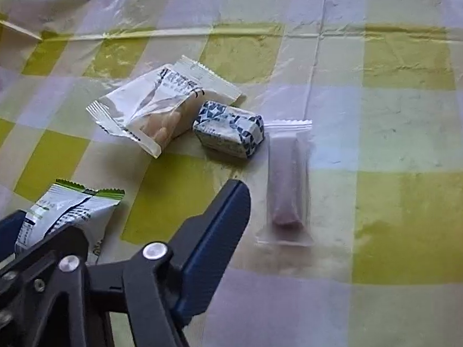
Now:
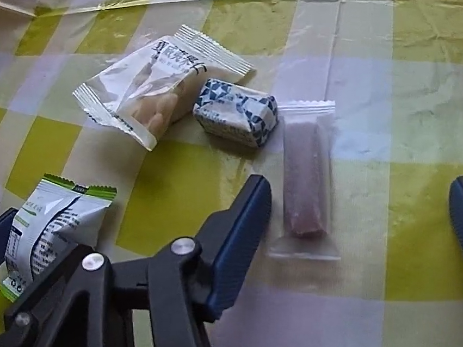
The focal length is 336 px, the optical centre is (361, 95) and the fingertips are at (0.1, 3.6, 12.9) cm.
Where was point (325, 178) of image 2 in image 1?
[303, 182]
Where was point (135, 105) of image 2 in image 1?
[142, 120]
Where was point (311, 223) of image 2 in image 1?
[290, 216]
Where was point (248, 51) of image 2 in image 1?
[239, 79]
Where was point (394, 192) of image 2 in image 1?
[360, 195]
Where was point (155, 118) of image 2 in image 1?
[161, 131]
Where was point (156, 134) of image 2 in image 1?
[161, 144]
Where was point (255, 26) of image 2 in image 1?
[245, 58]
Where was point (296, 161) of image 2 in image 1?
[279, 167]
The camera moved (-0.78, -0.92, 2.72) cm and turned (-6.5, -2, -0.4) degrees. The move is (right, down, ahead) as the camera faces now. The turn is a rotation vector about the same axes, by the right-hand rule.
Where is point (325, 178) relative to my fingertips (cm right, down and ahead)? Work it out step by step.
In image 1: (303, 182)
Lens distortion: small
With the camera's turn undone = (303, 182) rotated by (6.5, 2, 0.4) degrees = (316, 142)
Disparity in y = 142 - 178 = -36 px
Pixels from centre = 142 - 95 = 47 px
Depth = (focal length * move down - pixels from centre * move ahead) / disparity = (336 * (-0.92) - 47 * 2.72) / (-36) = (-309.12 - 127.84) / (-36) = -436.96 / (-36) = 12.1 cm
Right of the camera = (x - centre x) * depth / focal length = (325 - 361) * 12.1 / 336 = -1.3 cm
Down from the camera = (y - centre y) * depth / focal length = (178 - 95) * 12.1 / 336 = 3.0 cm
From the fingertips = (right, down, depth) - fingertips = (-1.3, 3.0, 12.1) - (0.1, 3.6, 12.9) = (-1.4, -0.6, -0.8) cm
Would closing now pinch that exact spot? yes
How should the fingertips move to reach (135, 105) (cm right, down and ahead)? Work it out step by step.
In image 1: (142, 120)
Lens distortion: too large to triangulate
Depth ≈ 12.6 cm
Right of the camera ≈ -10.2 cm
Down from the camera ≈ 0.5 cm
From the fingertips = (right, down, depth) - fingertips = (-10.2, 0.5, 12.6) - (0.1, 3.6, 12.9) = (-10.3, -3.1, -0.3) cm
Would closing now pinch that exact spot? no
